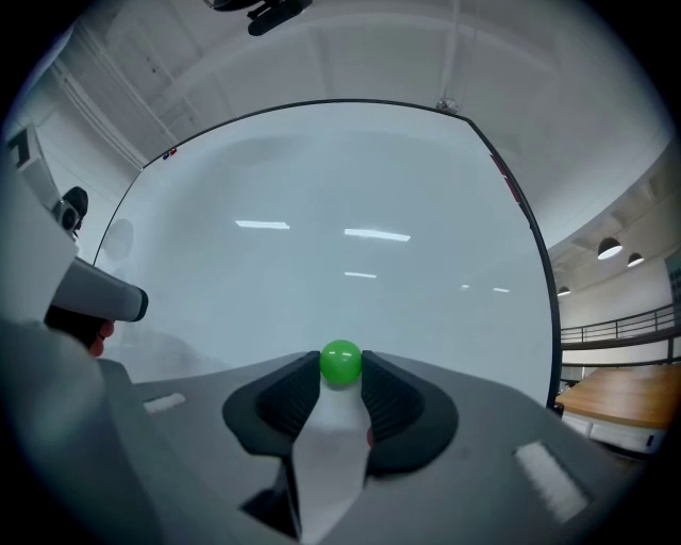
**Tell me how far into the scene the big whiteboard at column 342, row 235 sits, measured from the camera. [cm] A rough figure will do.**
15 cm

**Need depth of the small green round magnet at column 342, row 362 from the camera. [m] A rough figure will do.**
0.11 m

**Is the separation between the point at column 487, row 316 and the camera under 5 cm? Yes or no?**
No

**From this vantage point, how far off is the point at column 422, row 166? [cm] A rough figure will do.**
17 cm

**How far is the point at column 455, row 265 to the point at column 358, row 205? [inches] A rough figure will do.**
4 in

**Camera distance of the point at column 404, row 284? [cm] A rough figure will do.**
13 cm

